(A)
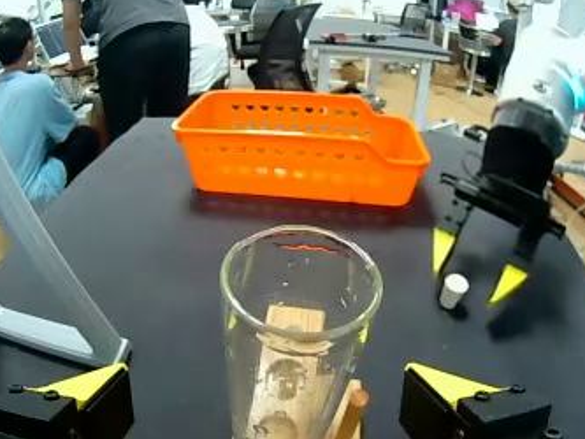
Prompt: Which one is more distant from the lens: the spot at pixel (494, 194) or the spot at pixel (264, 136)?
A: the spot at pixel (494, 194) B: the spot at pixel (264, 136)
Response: B

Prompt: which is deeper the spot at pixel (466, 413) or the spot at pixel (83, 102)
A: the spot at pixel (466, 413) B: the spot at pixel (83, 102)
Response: B

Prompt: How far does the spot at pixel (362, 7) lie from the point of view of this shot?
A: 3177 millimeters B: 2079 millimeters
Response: A

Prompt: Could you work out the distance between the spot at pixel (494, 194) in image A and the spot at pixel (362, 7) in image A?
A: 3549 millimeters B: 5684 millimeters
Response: A

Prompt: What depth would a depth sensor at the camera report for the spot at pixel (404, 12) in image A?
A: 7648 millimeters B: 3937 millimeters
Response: B

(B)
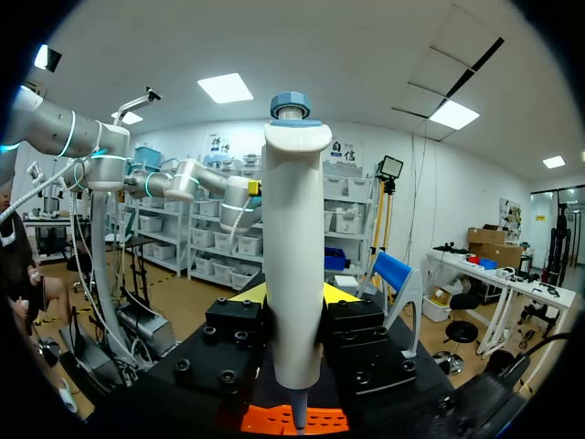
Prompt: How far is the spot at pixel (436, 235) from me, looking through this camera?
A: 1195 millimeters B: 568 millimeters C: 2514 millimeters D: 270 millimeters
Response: C

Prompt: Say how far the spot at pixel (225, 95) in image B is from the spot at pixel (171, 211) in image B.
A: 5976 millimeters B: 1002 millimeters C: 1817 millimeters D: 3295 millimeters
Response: C

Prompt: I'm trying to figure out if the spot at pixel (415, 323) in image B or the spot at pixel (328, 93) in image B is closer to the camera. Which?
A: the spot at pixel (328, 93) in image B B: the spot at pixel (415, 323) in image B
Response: B

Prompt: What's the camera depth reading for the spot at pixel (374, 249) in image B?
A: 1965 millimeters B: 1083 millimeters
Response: A

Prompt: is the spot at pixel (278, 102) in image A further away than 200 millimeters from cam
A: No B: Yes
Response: B

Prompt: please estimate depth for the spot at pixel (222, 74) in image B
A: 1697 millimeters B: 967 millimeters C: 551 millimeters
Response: A

